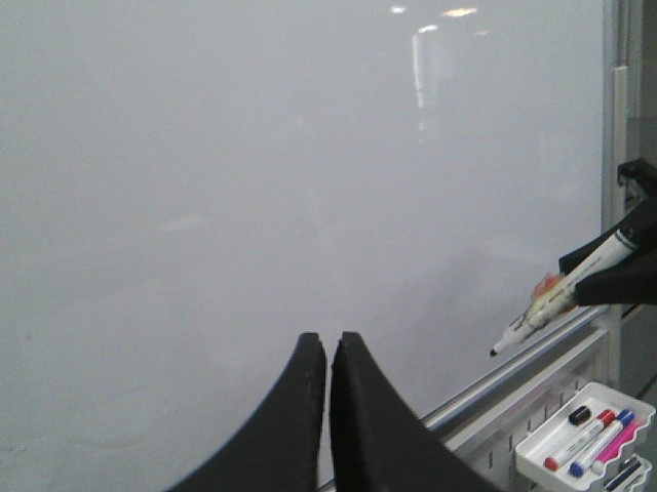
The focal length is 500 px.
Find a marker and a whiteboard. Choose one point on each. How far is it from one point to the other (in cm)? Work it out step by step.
Marker: at (552, 302), depth: about 34.3 cm
Whiteboard: at (238, 176), depth: about 32.4 cm
Offset in the image plane: about 22.4 cm
Depth offset = 34.3 - 32.4 = 1.9 cm
Total distance = sqrt(offset in the image plane^2 + depth offset^2) = sqrt(22.4^2 + 1.9^2) = 22.5 cm
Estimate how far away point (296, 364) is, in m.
0.095
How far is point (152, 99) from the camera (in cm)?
28.5
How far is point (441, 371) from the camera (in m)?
0.489
